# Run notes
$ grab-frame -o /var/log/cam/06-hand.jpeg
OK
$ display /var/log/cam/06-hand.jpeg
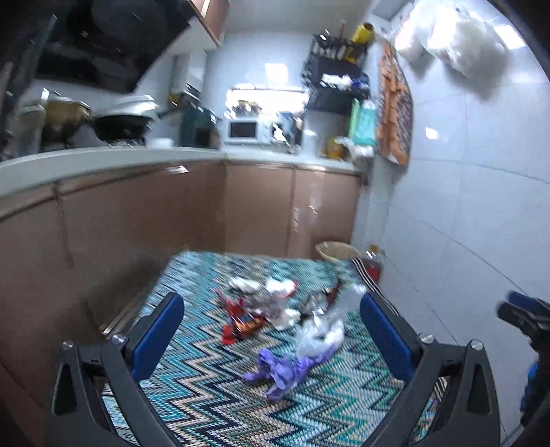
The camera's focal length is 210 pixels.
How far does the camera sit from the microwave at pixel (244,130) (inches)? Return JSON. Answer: {"result_in": 67.7}
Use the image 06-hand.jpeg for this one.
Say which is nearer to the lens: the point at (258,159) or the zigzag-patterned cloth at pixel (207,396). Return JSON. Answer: {"result": "zigzag-patterned cloth at pixel (207,396)"}
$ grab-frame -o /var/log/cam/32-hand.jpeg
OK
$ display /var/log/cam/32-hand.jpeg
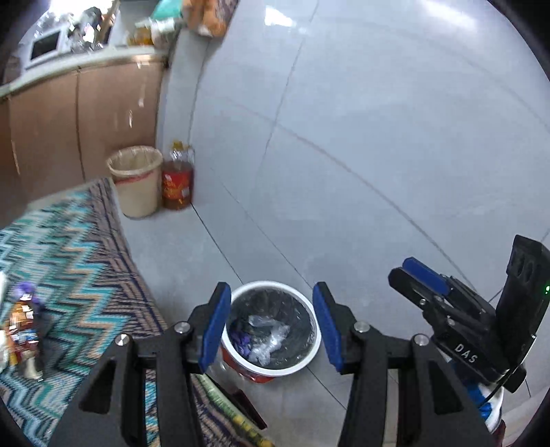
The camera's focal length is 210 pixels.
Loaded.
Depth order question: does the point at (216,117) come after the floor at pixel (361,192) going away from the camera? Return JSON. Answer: {"result": true}
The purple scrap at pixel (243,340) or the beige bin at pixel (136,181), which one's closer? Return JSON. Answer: {"result": "purple scrap"}
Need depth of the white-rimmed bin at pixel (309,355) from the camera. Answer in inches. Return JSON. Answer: {"result_in": 16.5}
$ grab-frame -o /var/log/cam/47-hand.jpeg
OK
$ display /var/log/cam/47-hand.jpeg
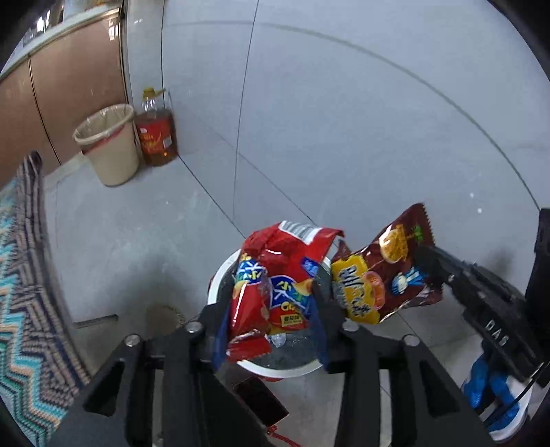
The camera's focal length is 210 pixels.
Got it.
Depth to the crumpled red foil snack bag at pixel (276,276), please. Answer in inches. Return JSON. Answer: {"result_in": 4.0}
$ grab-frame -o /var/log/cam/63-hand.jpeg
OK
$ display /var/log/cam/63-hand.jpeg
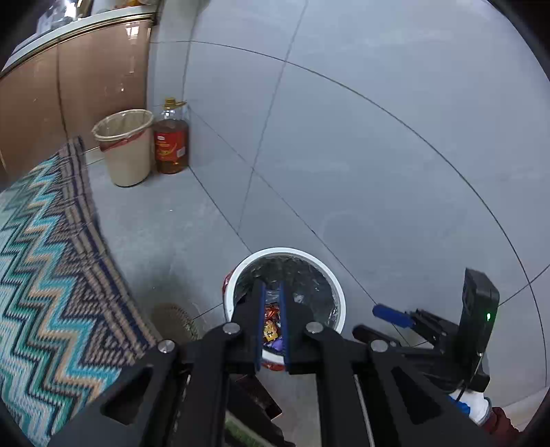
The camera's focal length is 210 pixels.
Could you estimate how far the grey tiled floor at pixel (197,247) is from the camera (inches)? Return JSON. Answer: {"result_in": 28.3}
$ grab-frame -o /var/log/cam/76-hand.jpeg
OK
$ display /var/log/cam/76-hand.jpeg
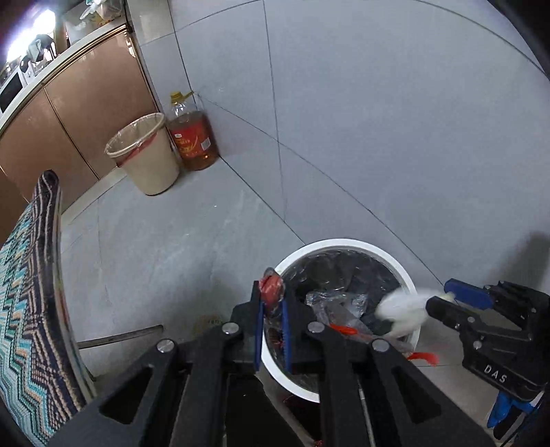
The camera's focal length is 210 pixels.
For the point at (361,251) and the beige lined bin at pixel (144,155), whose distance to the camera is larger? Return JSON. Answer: {"result": "beige lined bin at pixel (144,155)"}
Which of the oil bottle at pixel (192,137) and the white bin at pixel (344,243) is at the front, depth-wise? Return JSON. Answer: {"result": "white bin"}
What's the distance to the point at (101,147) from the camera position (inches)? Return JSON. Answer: {"result_in": 28.0}
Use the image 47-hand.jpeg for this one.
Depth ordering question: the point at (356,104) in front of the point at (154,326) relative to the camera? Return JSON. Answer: {"result": true}
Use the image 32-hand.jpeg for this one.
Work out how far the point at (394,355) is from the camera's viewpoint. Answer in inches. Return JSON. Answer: {"result_in": 2.4}
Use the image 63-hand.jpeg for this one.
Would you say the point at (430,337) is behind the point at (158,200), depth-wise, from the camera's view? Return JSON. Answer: {"result": false}
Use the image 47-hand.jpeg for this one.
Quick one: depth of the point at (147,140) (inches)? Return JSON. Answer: {"result_in": 27.0}
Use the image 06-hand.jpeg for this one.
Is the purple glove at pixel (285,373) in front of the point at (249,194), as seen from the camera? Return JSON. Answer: {"result": true}
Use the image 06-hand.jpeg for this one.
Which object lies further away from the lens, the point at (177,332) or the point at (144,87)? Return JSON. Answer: {"result": "point at (144,87)"}
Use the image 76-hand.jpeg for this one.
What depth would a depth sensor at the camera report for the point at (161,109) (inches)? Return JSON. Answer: {"result_in": 28.4}
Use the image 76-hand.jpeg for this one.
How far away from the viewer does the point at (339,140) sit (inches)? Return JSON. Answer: {"result_in": 10.6}
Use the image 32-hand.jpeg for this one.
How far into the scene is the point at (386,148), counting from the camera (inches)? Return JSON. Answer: {"result_in": 11.7}
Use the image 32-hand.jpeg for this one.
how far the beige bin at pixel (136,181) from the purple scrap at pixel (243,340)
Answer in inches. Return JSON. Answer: {"result_in": 29.3}
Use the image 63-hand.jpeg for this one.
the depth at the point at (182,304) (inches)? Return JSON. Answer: {"result_in": 23.0}
